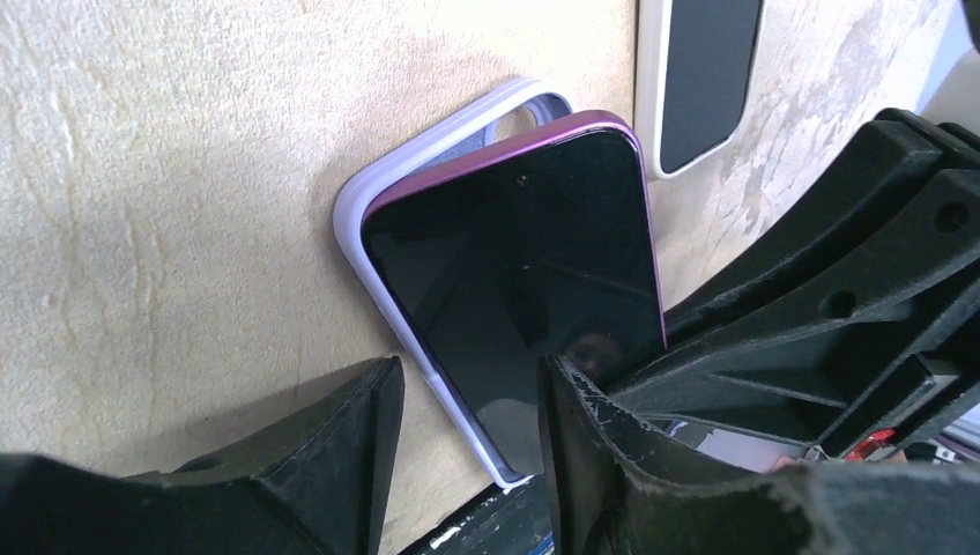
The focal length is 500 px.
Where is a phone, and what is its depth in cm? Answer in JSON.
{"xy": [509, 242], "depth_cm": 12.5}
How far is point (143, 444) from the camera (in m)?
0.110
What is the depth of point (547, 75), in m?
0.153
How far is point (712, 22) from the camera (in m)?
0.185
